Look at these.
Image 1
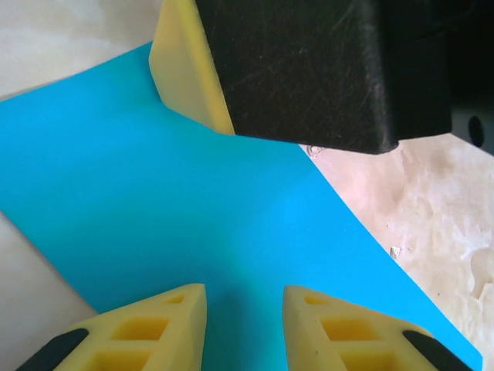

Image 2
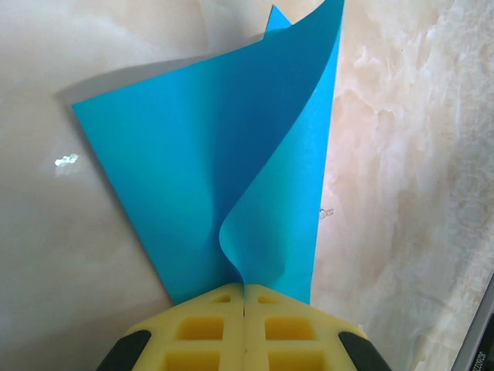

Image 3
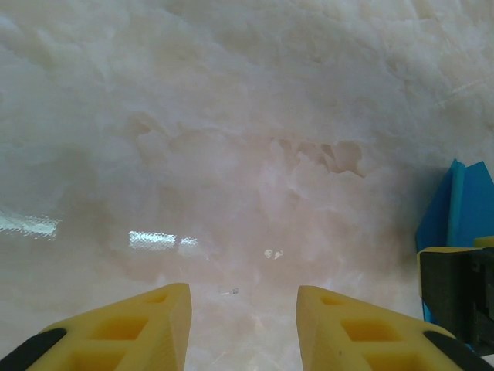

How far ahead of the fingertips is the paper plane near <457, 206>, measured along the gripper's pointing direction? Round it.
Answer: I'd say 0.15m.
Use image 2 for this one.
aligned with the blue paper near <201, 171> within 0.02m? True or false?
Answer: false
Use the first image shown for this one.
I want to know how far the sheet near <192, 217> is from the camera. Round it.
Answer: Around 0.10m.
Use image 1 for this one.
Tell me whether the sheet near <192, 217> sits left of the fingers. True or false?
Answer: true
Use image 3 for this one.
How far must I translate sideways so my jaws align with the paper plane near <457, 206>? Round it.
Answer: For the paper plane near <457, 206>: 0.17m right.
